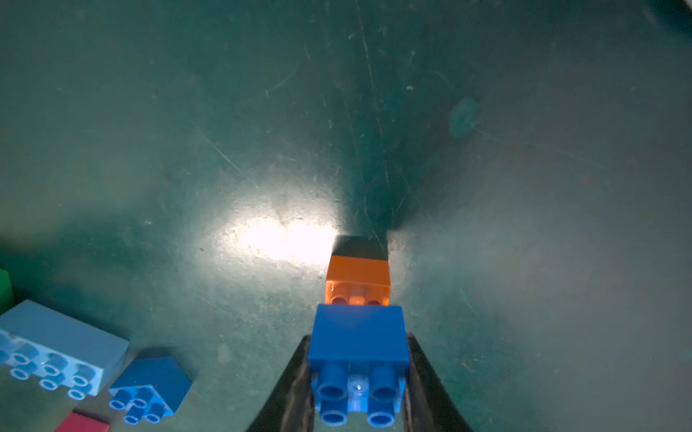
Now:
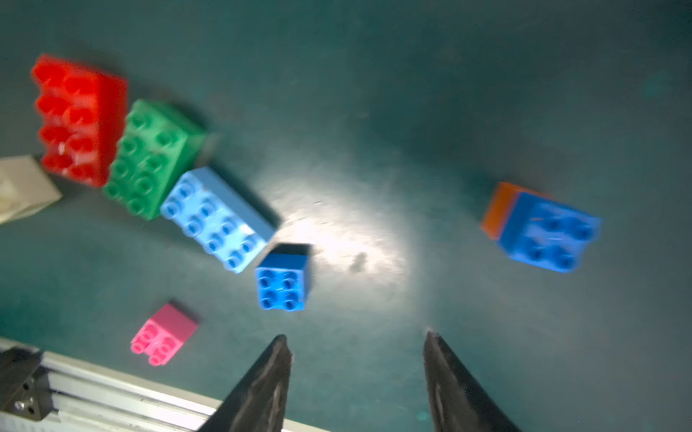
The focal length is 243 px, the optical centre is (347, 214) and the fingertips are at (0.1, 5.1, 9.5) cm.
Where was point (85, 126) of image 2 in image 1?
out of view
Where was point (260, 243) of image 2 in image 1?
[96, 369]
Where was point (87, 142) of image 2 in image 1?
out of view
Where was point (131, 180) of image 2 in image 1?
out of view
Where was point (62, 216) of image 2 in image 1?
out of view
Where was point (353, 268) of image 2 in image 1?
[218, 357]
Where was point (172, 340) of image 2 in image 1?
out of view
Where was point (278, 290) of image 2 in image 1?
[137, 406]
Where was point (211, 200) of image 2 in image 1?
[27, 343]
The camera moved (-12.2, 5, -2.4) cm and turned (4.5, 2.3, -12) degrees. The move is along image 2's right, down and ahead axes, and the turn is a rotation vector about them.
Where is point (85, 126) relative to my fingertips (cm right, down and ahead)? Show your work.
In image 1: out of view, so can't triangulate
Estimated depth ≈ 14.4 cm
Right of the camera ≈ -15.6 cm
Down from the camera ≈ -4.9 cm
From the fingertips = (right, down, depth) - fingertips = (-15.6, -4.9, 14.4) - (0.1, 5.1, 9.5) = (-15.7, -10.0, 4.9) cm
Between the fingers? no
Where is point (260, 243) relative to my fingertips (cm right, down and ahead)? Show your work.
In image 1: (96, 369)
Lens distortion: small
With the camera's turn undone = (96, 369) rotated by (-4.5, -2.3, 12) degrees = (30, 342)
Shift in x = 30 - 260 = -230 px
Pixels from centre = 30 - 347 = -317 px
Depth = (focal length · move right - pixels from centre · move ahead) / shift = (243 · (-12.2) - (-317) · (-2.4)) / (-230) = (-2964.6 - 760.8) / (-230) = -3725.4 / (-230) = 16.2 cm
Right of the camera = (x - centre x) · depth / focal length = (260 - 347) · 16.2 / 243 = -5.8 cm
Down from the camera = (y - centre y) · depth / focal length = (243 - 214) · 16.2 / 243 = 1.9 cm
From the fingertips = (right, down, depth) - fingertips = (-5.8, 1.9, 16.2) - (0.1, 5.1, 9.5) = (-5.9, -3.2, 6.7) cm
Between the fingers? no
